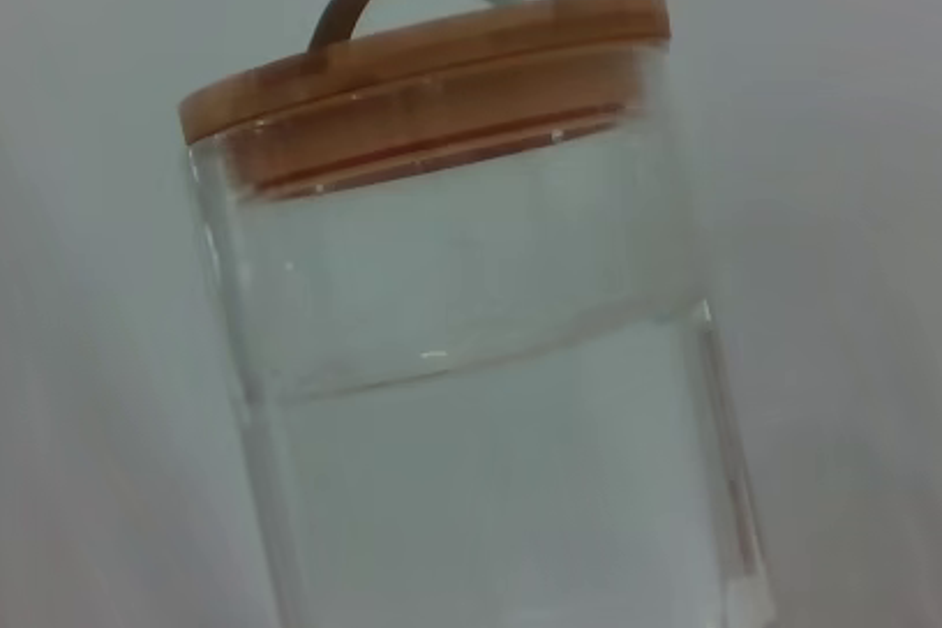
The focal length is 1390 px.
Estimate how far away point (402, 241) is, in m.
0.385
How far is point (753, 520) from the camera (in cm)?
42.0
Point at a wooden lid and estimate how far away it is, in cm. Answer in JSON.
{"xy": [469, 45], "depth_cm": 37.2}
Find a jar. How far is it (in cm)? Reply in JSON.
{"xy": [499, 483], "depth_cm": 38.4}
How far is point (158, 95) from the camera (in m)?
0.865
